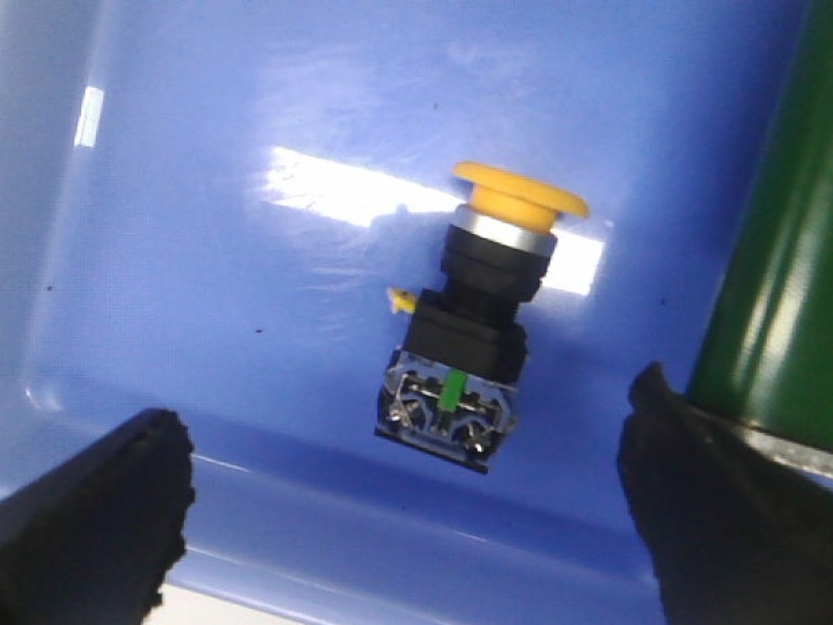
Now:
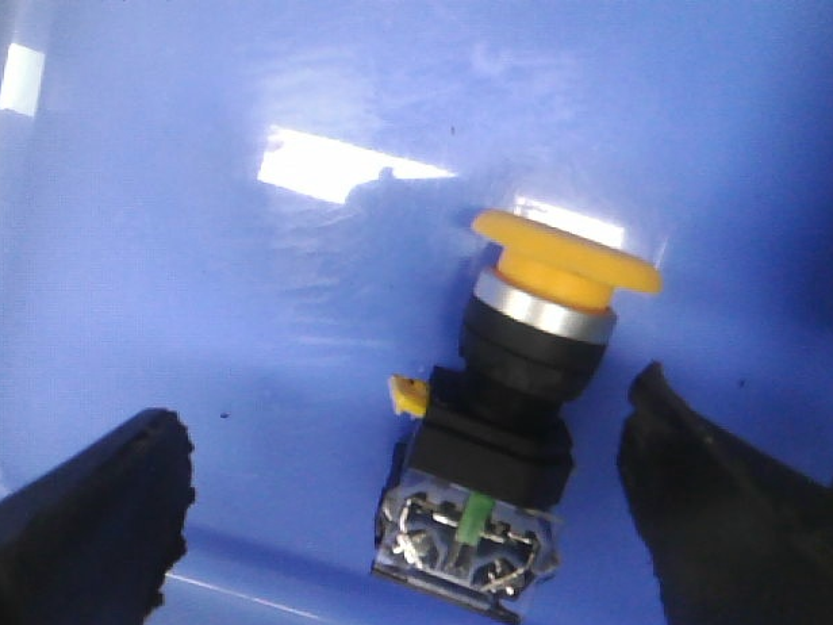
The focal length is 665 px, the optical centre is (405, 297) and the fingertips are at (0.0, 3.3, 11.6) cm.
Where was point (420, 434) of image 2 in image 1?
[411, 325]
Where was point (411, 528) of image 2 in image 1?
[405, 398]
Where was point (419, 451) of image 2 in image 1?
[411, 337]
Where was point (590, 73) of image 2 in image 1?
[541, 62]
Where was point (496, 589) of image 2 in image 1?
[469, 445]
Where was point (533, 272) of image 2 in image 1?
[495, 201]
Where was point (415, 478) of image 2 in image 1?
[408, 358]
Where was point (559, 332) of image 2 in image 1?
[514, 245]
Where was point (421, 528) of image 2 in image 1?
[412, 398]
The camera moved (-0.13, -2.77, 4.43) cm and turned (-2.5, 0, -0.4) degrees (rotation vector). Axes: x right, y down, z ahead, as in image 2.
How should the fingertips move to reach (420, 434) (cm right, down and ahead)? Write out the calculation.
Same point in image 1: (411, 325)
Lens distortion: small
With the camera's turn undone = (411, 325) rotated by (2.5, 0, 0.4) degrees = (411, 296)
Parallax in y = 296 − 434 = -138 px
Pixels from centre = 296 − 297 = -1 px
Depth = (focal length × move down − pixels from centre × move ahead) ÷ parallax = (665 × (-2.77) − (-1) × 4.43) ÷ (-138) = (-1842.05 − (-4.43)) ÷ (-138) = -1837.62 ÷ (-138) = 13.3 cm
Right of the camera = (x − centre x) × depth ÷ focal length = (420 − 405) × 13.3 ÷ 665 = 0.3 cm
Down from the camera = (y − centre y) × depth ÷ focal length = (434 − 297) × 13.3 ÷ 665 = 2.7 cm
Offset = (right, down, depth) − fingertips = (0.3, 2.7, 13.3) − (0.0, 3.3, 11.6) = (0.3, -0.6, 1.7) cm
Is that point where the fingertips would close? no
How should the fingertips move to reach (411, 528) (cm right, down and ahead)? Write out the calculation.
Same point in image 1: (405, 398)
Lens distortion: small
With the camera's turn undone = (405, 398) rotated by (2.5, 0, 0.4) degrees = (404, 368)
Parallax in y = 368 − 528 = -160 px
Pixels from centre = 368 − 297 = 71 px
Depth = (focal length × move down − pixels from centre × move ahead) ÷ parallax = (665 × (-2.77) − 71 × 4.43) ÷ (-160) = (-1842.05 − 314.53) ÷ (-160) = -2156.58 ÷ (-160) = 13.5 cm
Right of the camera = (x − centre x) × depth ÷ focal length = (411 − 405) × 13.5 ÷ 665 = 0.1 cm
Down from the camera = (y − centre y) × depth ÷ focal length = (528 − 297) × 13.5 ÷ 665 = 4.7 cm
Offset = (right, down, depth) − fingertips = (0.1, 4.7, 13.5) − (0.0, 3.3, 11.6) = (0.1, 1.4, 1.9) cm
Is that point where the fingertips would close? no
